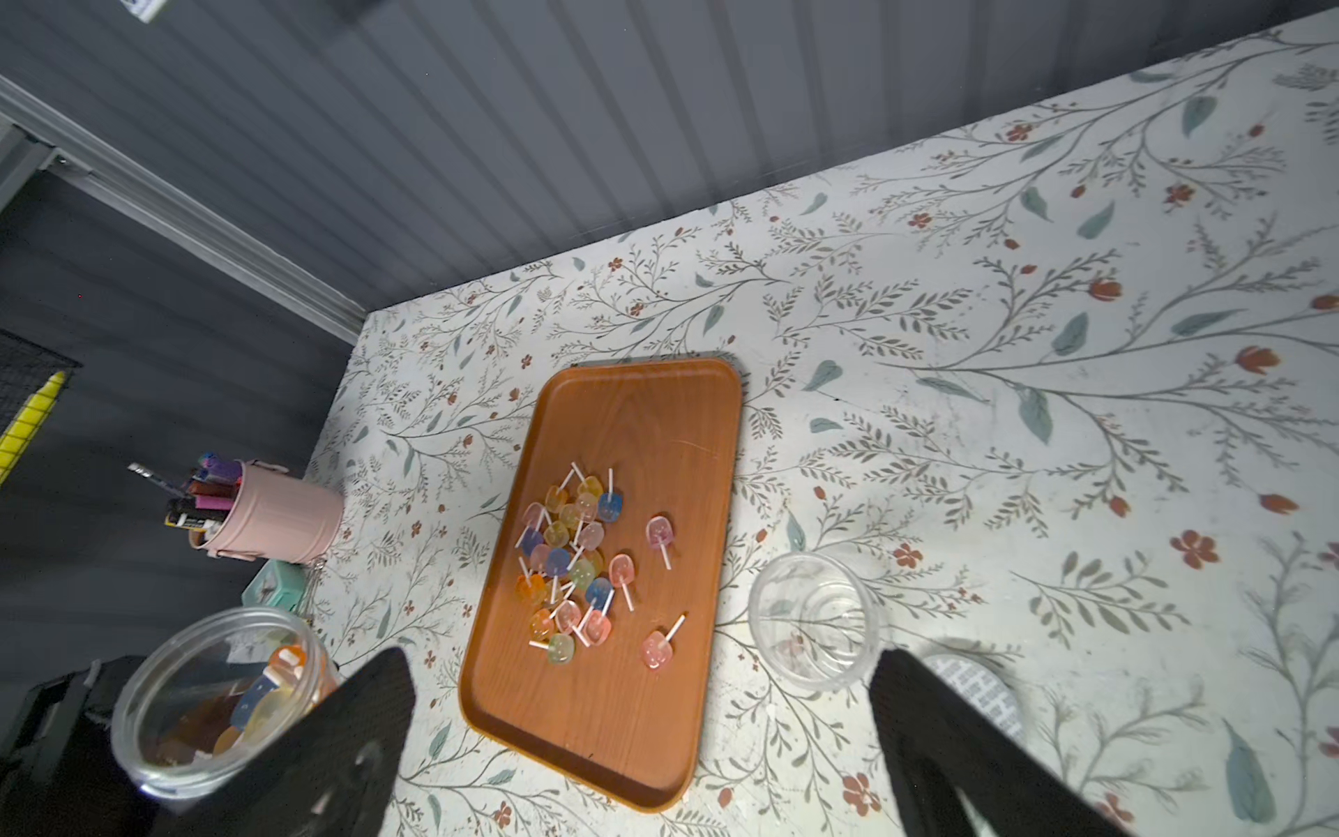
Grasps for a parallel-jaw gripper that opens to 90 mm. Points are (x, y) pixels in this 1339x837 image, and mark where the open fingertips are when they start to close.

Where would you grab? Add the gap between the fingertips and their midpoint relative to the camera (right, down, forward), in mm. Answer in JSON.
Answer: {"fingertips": [[745, 614], [890, 639]], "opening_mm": 87, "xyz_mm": [102, 125, 292]}

